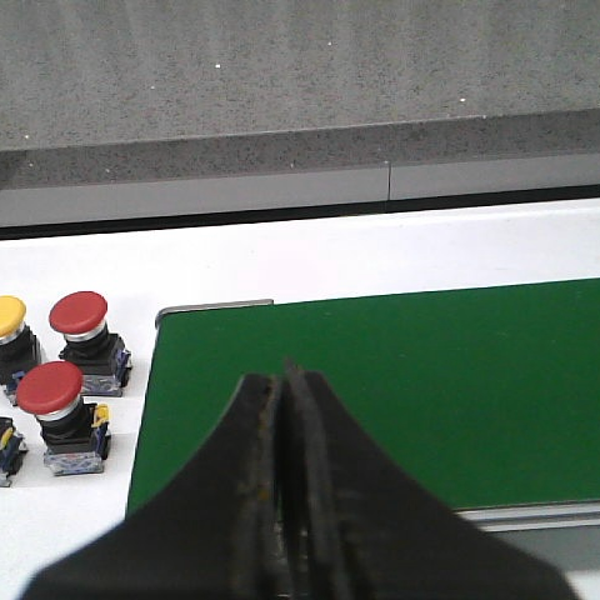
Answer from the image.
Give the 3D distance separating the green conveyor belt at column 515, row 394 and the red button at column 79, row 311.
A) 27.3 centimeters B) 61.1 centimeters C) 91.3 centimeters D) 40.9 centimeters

A)

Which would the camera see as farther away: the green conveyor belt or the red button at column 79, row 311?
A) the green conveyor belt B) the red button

B)

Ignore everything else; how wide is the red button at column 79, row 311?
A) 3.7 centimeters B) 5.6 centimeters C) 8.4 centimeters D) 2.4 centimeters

A)

